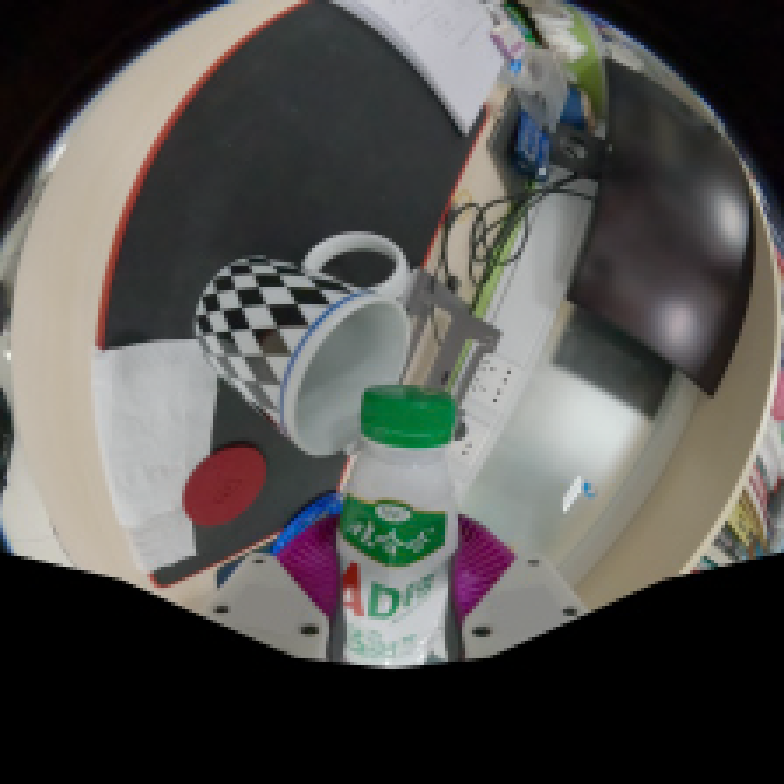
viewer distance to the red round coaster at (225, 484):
21.4 centimetres.
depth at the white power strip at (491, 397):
51.1 centimetres.
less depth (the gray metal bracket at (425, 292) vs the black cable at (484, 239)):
The gray metal bracket.
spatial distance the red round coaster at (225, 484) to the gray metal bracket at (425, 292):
27.8 centimetres.
